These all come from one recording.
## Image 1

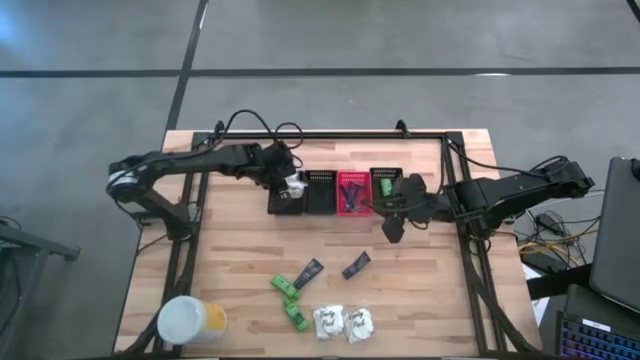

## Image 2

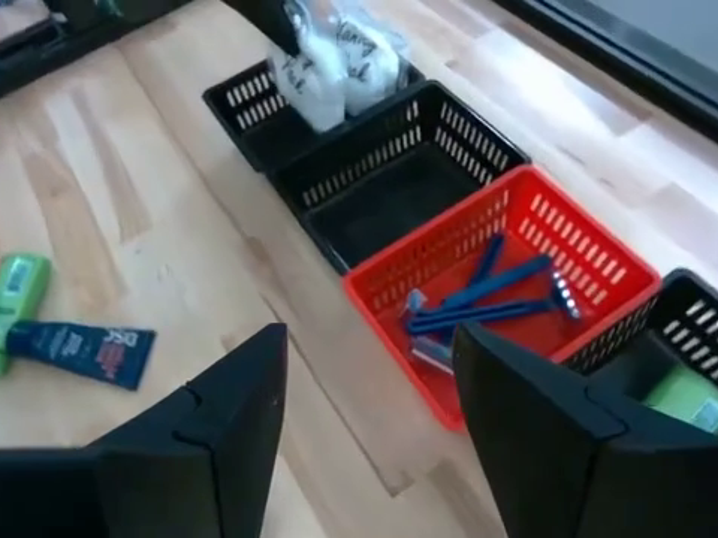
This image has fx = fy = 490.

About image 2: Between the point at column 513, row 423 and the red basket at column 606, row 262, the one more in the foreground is the point at column 513, row 423.
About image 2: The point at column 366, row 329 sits 348 millimeters from the camera.
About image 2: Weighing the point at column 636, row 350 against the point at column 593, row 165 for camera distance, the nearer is the point at column 636, row 350.
